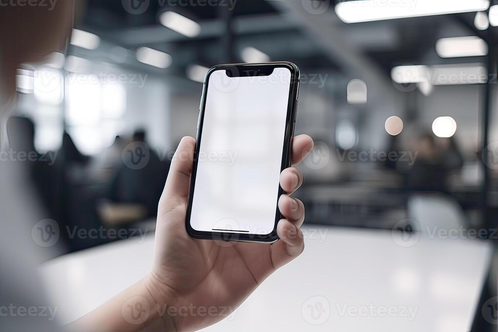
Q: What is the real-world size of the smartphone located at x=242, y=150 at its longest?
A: 14.2 centimeters.
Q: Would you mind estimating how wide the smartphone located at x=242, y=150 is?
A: 7.6 centimeters.
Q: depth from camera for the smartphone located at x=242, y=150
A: 40.7 centimeters.
